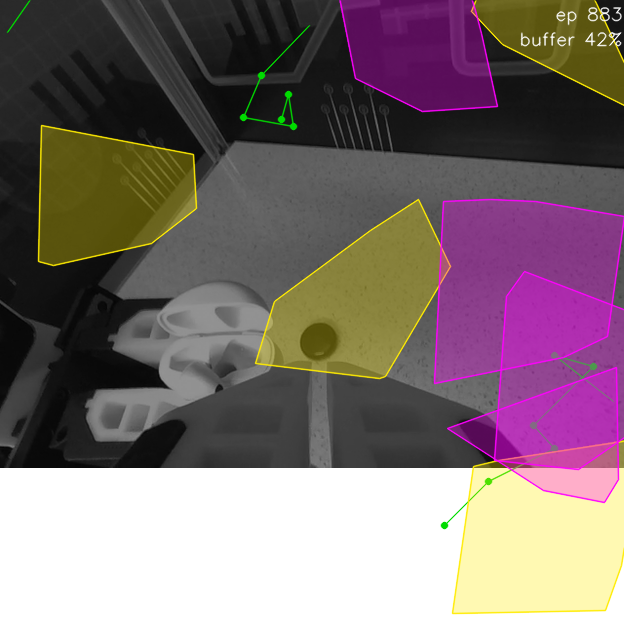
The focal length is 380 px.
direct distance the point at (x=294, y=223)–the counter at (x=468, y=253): 28 cm.
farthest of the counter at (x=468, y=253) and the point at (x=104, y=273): The point at (x=104, y=273).
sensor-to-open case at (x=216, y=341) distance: 15 cm.
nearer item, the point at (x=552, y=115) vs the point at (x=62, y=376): The point at (x=62, y=376).
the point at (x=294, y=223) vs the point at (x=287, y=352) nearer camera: The point at (x=287, y=352).
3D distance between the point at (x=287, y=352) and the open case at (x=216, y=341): 37 cm.
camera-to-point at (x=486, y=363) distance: 42 cm.
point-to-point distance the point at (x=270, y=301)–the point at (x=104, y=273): 39 cm.
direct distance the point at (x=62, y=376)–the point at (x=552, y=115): 58 cm.
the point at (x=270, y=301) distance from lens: 56 cm.
